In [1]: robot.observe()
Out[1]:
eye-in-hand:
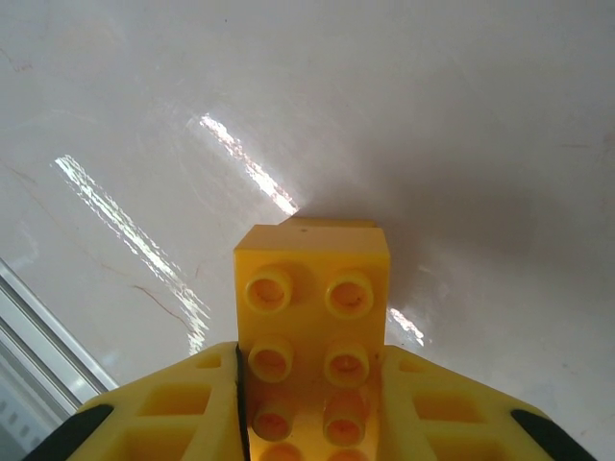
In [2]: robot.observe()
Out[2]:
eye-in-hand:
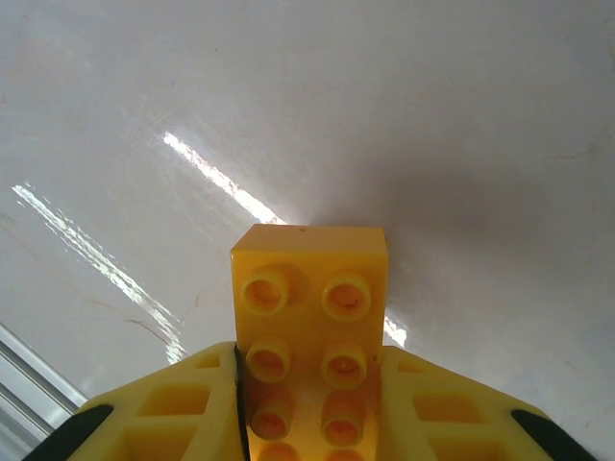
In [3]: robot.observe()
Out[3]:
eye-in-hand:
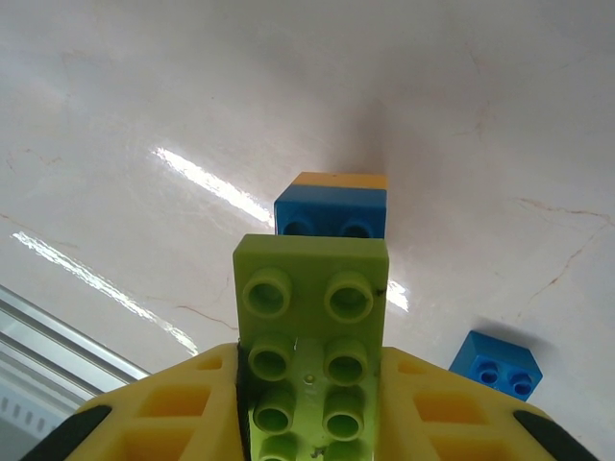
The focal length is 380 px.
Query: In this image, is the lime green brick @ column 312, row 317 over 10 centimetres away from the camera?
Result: no
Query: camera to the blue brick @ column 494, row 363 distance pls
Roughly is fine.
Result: 18 centimetres
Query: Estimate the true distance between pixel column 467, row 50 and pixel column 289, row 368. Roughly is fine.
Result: 14 centimetres
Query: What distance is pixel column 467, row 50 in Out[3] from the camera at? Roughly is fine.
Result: 15 centimetres
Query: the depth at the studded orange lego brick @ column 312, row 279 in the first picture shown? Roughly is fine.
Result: 8 centimetres
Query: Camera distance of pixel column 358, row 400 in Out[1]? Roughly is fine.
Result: 8 centimetres
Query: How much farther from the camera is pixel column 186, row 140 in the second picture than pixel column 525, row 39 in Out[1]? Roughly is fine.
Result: 4 centimetres
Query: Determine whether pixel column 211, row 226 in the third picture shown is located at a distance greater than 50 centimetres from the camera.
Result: no
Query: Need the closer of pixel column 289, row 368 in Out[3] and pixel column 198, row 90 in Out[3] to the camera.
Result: pixel column 289, row 368 in Out[3]
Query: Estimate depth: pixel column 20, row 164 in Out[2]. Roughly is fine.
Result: 16 centimetres
